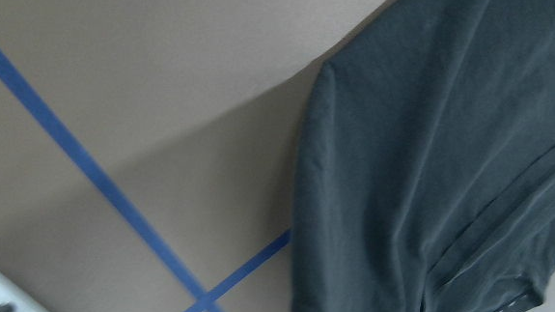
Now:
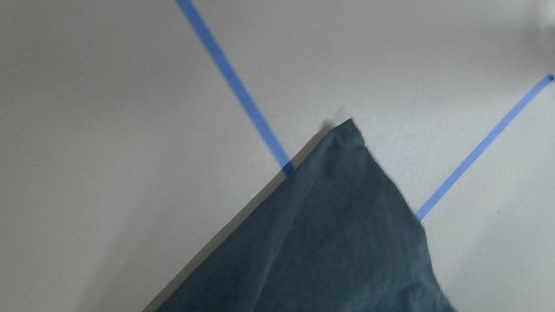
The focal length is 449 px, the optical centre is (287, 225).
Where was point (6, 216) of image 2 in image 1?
out of view
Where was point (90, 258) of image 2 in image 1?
out of view
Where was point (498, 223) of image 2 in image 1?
out of view
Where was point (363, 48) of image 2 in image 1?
out of view
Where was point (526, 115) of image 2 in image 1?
out of view
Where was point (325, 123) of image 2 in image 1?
out of view
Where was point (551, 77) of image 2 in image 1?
out of view
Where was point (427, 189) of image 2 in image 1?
out of view
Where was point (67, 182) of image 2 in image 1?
out of view
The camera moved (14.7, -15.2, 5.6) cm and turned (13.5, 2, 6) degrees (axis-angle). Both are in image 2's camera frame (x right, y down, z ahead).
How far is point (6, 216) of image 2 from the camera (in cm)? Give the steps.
In image 1: out of view, so can't triangulate
Estimated depth ≈ 26.3 cm
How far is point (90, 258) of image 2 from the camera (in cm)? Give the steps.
In image 1: out of view, so can't triangulate
Estimated depth ≈ 28.7 cm
